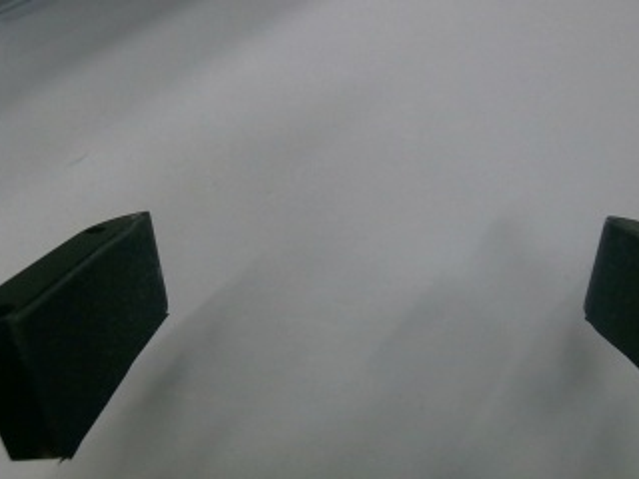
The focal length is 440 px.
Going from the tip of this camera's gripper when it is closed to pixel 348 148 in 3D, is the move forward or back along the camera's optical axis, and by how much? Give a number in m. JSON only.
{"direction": "forward", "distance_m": 0.027}

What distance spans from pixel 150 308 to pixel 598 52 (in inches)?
6.76

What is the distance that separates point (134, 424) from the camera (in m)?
0.106

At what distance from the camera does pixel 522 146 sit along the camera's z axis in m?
0.136

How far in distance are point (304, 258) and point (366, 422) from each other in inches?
1.79

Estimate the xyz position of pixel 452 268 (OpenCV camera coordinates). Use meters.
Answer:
(0.037, 0.008, 0.119)

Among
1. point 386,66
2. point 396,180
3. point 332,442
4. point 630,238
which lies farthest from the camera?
point 386,66

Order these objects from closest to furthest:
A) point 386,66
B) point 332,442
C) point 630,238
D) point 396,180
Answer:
point 630,238 → point 332,442 → point 396,180 → point 386,66

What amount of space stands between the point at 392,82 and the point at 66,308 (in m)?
0.122

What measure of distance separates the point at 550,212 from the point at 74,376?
12.4 centimetres

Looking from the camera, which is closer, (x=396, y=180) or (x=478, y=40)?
(x=396, y=180)

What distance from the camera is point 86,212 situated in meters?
0.131

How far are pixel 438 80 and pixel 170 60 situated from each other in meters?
0.094

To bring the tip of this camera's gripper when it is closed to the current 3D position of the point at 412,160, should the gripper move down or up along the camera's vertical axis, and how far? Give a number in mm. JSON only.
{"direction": "up", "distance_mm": 27}

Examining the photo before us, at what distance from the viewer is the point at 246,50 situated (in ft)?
0.514

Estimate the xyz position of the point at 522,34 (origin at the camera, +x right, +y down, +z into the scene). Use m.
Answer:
(0.076, -0.077, 0.157)

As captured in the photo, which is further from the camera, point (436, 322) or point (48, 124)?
point (48, 124)

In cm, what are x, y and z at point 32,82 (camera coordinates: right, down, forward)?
(-9.7, -5.3, 15.3)

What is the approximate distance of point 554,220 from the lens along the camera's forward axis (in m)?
0.124

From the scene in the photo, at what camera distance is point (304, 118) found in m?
0.143

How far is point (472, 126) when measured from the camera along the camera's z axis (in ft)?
0.459

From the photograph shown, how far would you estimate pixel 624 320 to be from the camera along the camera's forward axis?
0.078m

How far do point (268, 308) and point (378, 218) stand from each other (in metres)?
0.041

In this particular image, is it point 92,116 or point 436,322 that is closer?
point 436,322

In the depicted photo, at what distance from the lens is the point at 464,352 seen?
0.109 metres

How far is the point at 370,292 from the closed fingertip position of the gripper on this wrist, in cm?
1.4

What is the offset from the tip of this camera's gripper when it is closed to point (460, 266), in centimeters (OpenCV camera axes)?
(2.3, 0.6, 0.9)
